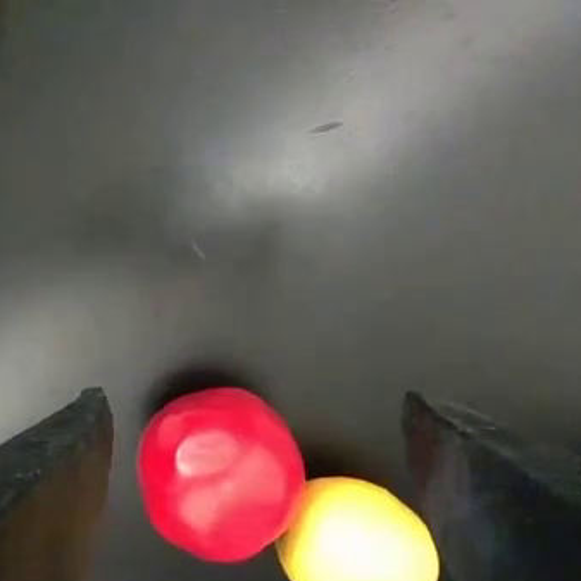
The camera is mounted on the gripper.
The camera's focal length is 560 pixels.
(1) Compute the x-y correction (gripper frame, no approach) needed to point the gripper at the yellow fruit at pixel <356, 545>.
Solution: 0.051 m right, then 0.116 m down
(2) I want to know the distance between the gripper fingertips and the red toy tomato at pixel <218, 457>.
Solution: 0.109 m
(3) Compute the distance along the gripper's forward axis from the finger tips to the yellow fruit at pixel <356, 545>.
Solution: 0.091 m
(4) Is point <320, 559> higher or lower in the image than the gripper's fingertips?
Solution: lower
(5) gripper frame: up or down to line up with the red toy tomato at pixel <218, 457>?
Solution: down
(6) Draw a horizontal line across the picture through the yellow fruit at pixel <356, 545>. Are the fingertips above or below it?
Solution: above
